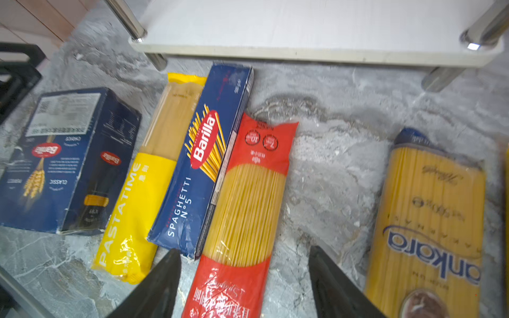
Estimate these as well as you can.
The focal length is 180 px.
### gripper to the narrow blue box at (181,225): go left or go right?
left

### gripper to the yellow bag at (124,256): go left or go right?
left

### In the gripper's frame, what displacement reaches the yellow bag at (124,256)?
14.4 centimetres to the left, 11.9 centimetres down, 8.6 centimetres forward

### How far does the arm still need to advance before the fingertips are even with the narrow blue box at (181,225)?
9.4 centimetres

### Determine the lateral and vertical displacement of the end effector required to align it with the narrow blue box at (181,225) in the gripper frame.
7.0 centimetres to the left, 7.9 centimetres down

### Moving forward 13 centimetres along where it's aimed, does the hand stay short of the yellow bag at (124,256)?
nope

